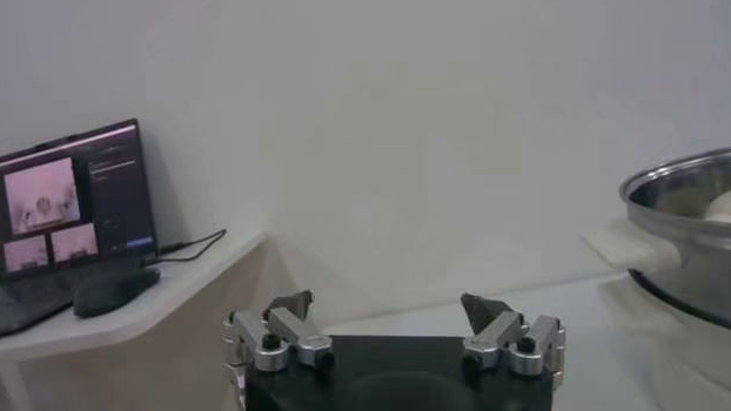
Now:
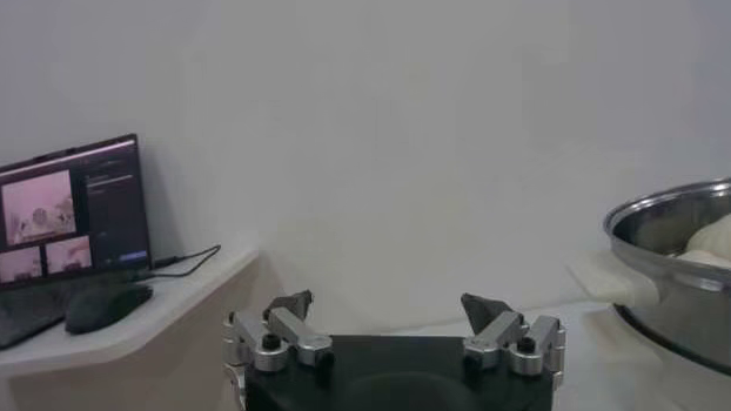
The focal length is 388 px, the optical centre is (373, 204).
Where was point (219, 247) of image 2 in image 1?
[224, 231]
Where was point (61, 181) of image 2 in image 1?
[64, 169]
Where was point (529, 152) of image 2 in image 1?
[537, 126]
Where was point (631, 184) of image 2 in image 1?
[642, 157]
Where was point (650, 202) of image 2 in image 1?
[668, 170]
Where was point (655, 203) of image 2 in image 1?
[673, 171]
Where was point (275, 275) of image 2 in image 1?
[282, 257]
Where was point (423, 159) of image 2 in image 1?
[429, 136]
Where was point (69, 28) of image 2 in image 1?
[64, 12]
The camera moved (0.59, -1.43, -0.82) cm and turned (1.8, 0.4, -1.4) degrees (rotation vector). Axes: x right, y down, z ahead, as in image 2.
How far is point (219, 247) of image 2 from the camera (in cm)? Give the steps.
In image 1: (224, 231)
Lens distortion: small
Corrected for the turn = (224, 231) rotated by (-1.8, -0.4, 1.4) degrees = (220, 240)
Shift in y = 240 - 247 = -7 px, too small to triangulate
Estimated depth ≈ 71.2 cm
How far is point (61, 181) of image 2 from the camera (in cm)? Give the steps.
In image 1: (64, 169)
Lens distortion: small
Corrected for the turn = (64, 169) rotated by (-1.8, -0.4, 1.4) degrees = (61, 174)
Shift in y = 174 - 181 = -7 px, too small to triangulate
Estimated depth ≈ 69.9 cm
